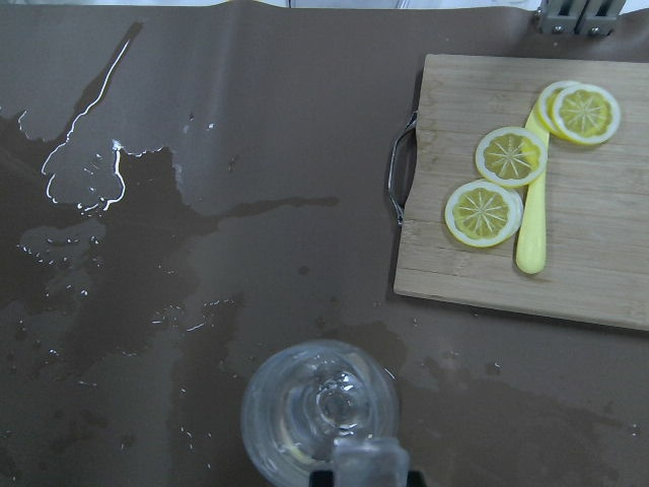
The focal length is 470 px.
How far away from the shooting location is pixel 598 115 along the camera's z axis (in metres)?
0.40

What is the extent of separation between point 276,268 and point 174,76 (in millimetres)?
259

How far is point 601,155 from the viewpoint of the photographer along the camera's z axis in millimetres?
400

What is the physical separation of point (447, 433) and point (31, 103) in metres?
0.57

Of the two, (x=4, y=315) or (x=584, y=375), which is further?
(x=4, y=315)

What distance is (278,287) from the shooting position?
431 millimetres

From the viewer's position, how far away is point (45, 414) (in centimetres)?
43.4

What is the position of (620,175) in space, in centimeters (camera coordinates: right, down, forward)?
(24.7, -5.6, 39.3)

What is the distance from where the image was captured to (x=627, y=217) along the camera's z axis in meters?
0.38

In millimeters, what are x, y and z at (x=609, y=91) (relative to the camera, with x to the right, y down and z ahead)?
(253, -134, 417)

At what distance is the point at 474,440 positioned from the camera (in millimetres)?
366

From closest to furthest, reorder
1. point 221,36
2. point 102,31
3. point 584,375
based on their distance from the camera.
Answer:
point 584,375, point 221,36, point 102,31

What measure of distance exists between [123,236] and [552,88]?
432 millimetres

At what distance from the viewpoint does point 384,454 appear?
153mm

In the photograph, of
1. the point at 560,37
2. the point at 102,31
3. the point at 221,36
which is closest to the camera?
the point at 560,37

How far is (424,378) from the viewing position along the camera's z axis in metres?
0.39

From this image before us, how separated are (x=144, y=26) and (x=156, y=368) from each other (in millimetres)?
398

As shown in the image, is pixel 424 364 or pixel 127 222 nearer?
pixel 424 364

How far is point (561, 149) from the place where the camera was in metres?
0.41

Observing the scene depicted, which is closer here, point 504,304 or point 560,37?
point 504,304

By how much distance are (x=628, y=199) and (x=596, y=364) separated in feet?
0.45

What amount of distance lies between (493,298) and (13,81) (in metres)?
0.60

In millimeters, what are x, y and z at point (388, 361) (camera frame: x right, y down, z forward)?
(53, 101, 395)
